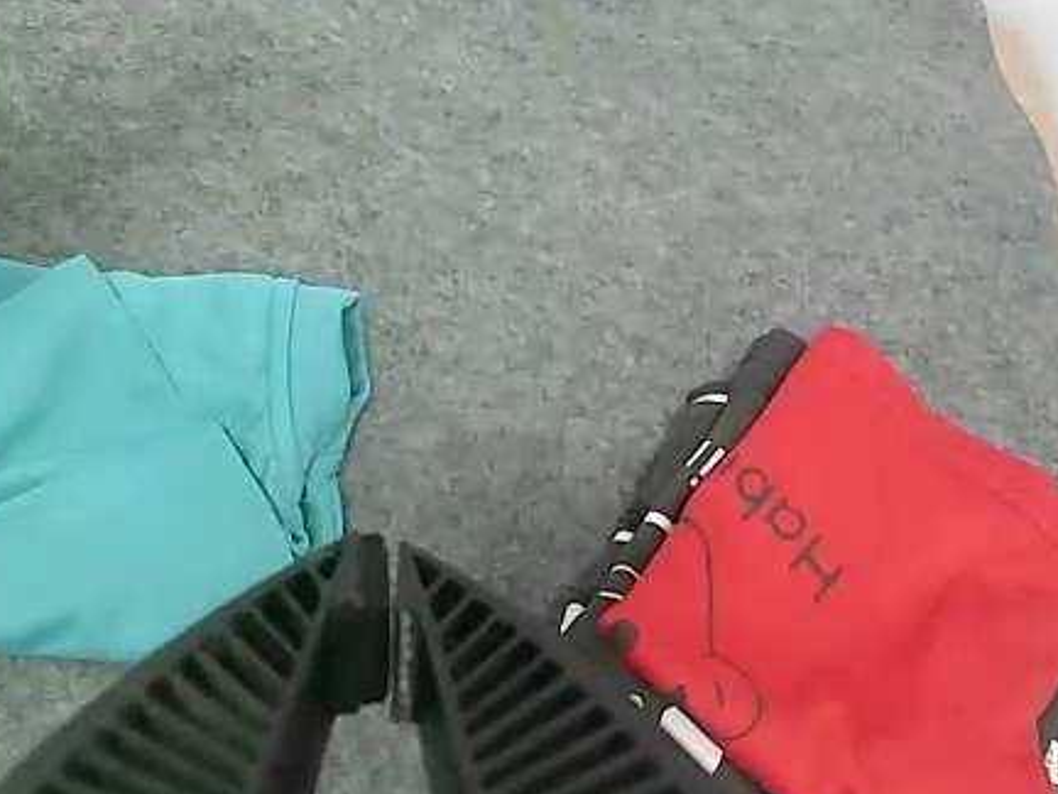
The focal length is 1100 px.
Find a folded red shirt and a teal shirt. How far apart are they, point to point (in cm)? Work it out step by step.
Folded red shirt: at (858, 611), depth: about 36.3 cm
Teal shirt: at (23, 437), depth: about 33.0 cm
Offset in the image plane: about 26.8 cm
Depth offset = 36.3 - 33.0 = 3.3 cm
Total distance = sqrt(offset in the image plane^2 + depth offset^2) = sqrt(26.8^2 + 3.3^2) = 27.0 cm
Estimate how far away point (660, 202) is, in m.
0.479
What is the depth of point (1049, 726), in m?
0.366
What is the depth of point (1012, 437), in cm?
48.7
